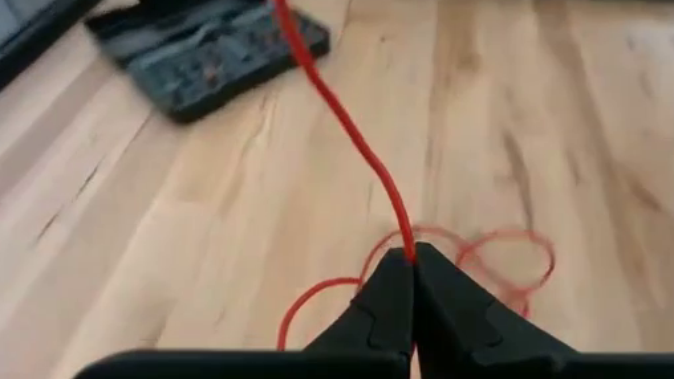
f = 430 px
Farther one, the dark case at 204,41 or point 642,216?
Answer:
dark case at 204,41
how far between the dark case at 204,41 and point 642,216
Report lengths in centimetres. Round it. Leave out the unit.
Answer:
36
Which of point 523,170 and point 135,119 is at the front, depth-wise?
Answer:
point 523,170
